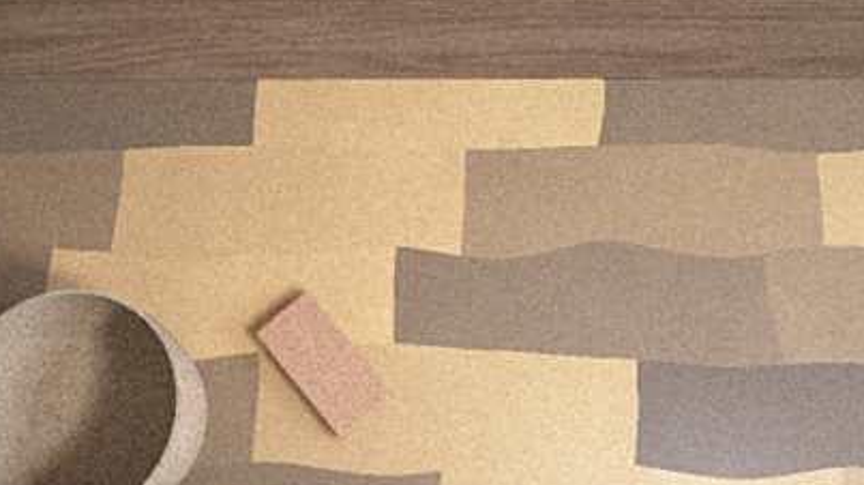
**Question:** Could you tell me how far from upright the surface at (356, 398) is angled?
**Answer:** Approx. 90°

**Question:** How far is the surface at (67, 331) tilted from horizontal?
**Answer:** Approx. 81°

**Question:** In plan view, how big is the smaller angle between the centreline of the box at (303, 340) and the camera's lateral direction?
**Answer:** Approx. 49°

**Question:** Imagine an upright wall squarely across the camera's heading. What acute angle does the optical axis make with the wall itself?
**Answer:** Approx. 17°

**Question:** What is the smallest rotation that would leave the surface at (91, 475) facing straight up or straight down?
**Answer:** Approx. 0°

